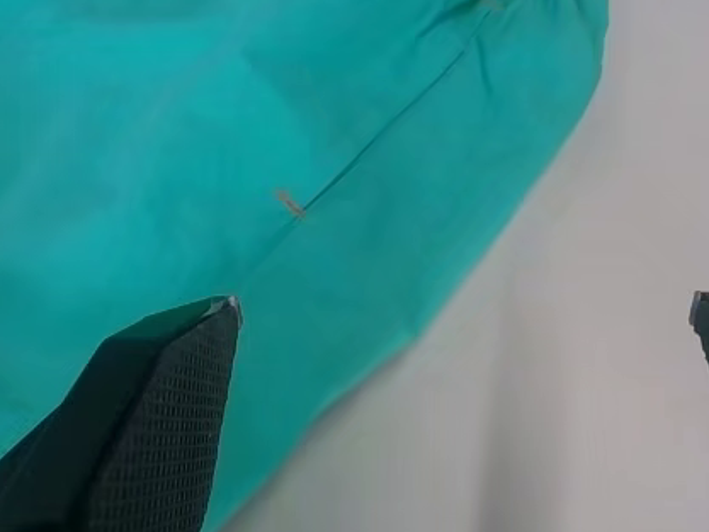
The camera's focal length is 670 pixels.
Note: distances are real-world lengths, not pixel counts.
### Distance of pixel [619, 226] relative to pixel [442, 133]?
That's roughly 5.7 centimeters.

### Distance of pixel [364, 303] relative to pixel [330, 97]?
That's roughly 6.1 centimeters.

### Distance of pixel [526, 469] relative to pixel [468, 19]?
That's roughly 13.9 centimeters.

